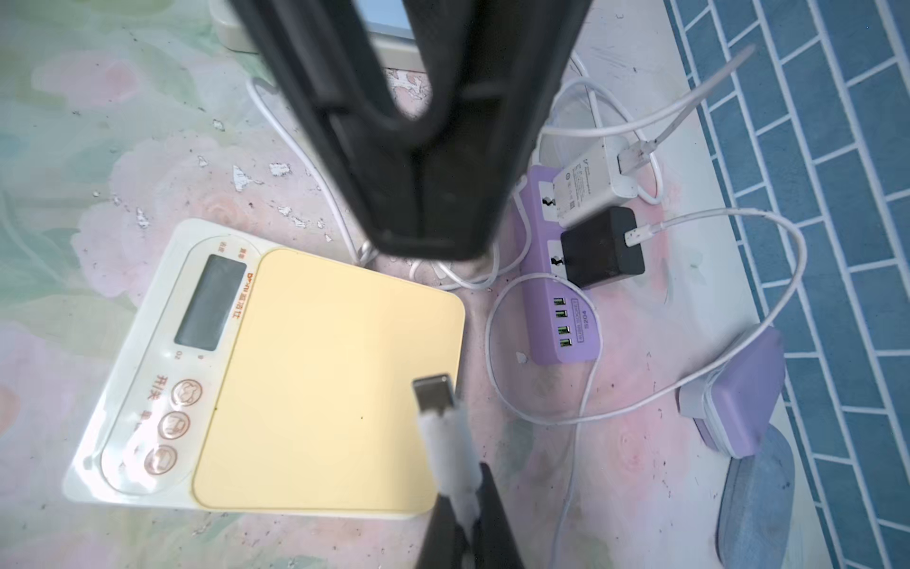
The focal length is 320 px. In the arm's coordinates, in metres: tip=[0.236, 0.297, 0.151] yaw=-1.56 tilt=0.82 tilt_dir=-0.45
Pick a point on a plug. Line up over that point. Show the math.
Plug: at (432, 391)
Spot straight below the gripper: (382, 429)
Error right in the image ≈ -0.015 m, ignoring height (the point only appears right of the landing spot because of the viewpoint)
Error up in the image ≈ 0.023 m
Image right, in the arm's axes = (cos(yaw), sin(yaw)) = (cos(-1.56), sin(-1.56)) = (0.011, -1.000)
Image up, in the arm's axes = (-sin(yaw), cos(yaw)) = (1.000, 0.011)
Move = error right * image right + error up * image up = -0.015 * (0.011, -1.000) + 0.023 * (1.000, 0.011) = (0.023, 0.015) m
Target = tip + move = (0.236, 0.297) + (0.023, 0.015) = (0.259, 0.312) m
Distance to move = sqrt(0.023^2 + 0.015^2) = 0.027 m
Already lined up (within 0.02 m)? 0.027 >= 0.02, so no
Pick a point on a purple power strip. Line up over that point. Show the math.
Purple power strip: at (560, 316)
Spot straight below the gripper: (382, 429)
Error right in the image ≈ 0.142 m
Error up in the image ≈ 0.076 m
Image right, in the arm's axes = (cos(yaw), sin(yaw)) = (cos(-1.56), sin(-1.56)) = (0.011, -1.000)
Image up, in the arm's axes = (-sin(yaw), cos(yaw)) = (1.000, 0.011)
Move = error right * image right + error up * image up = 0.142 * (0.011, -1.000) + 0.076 * (1.000, 0.011) = (0.078, -0.141) m
Target = tip + move = (0.236, 0.297) + (0.078, -0.141) = (0.314, 0.156) m
Distance to move = sqrt(0.078^2 + (-0.141)^2) = 0.161 m
Already lined up (within 0.02 m)? 0.161 >= 0.02, so no
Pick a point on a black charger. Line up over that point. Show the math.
Black charger: at (603, 247)
Spot straight below the gripper: (382, 429)
Error right in the image ≈ 0.143 m
Error up in the image ≈ 0.116 m
Image right, in the arm's axes = (cos(yaw), sin(yaw)) = (cos(-1.56), sin(-1.56)) = (0.011, -1.000)
Image up, in the arm's axes = (-sin(yaw), cos(yaw)) = (1.000, 0.011)
Move = error right * image right + error up * image up = 0.143 * (0.011, -1.000) + 0.116 * (1.000, 0.011) = (0.118, -0.142) m
Target = tip + move = (0.236, 0.297) + (0.118, -0.142) = (0.354, 0.155) m
Distance to move = sqrt(0.118^2 + (-0.142)^2) = 0.185 m
Already lined up (within 0.02 m)? 0.185 >= 0.02, so no
